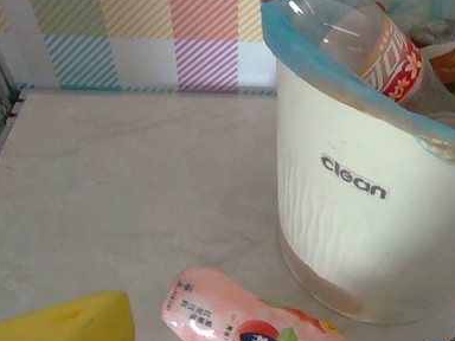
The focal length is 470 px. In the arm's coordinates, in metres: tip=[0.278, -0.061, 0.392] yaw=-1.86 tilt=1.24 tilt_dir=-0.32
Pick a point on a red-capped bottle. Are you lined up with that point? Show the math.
Red-capped bottle: at (335, 32)
Going straight down, the gripper lands: below the image
Gap right in the image ≈ 0.034 m
Gap up in the image ≈ 0.213 m
Image right, in the arm's axes = (cos(yaw), sin(yaw)) = (cos(-1.86), sin(-1.86)) = (-0.285, -0.958)
Image up, in the arm's axes = (-sin(yaw), cos(yaw)) = (0.958, -0.285)
Move = gap right * image right + gap up * image up = 0.034 * (-0.285, -0.958) + 0.213 * (0.958, -0.285) = (0.194, -0.093) m
Goal = tip + move = (0.278, -0.061) + (0.194, -0.093) = (0.472, -0.154) m
Distance to move = sqrt(0.194^2 + (-0.093)^2) = 0.215 m
Lined up (within 0.02 m)? 0.215 >= 0.02, so no
